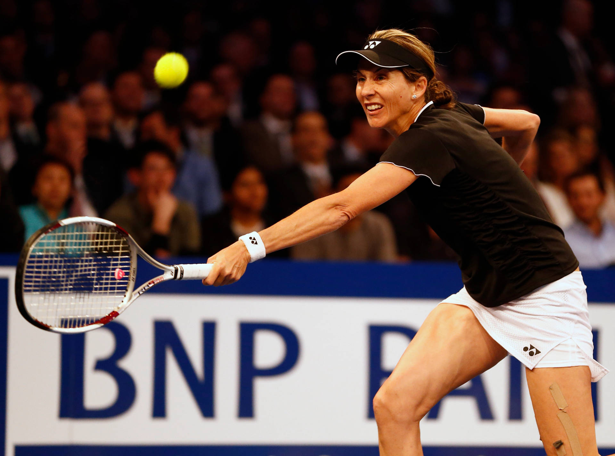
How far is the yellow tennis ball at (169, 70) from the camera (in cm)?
1261.7
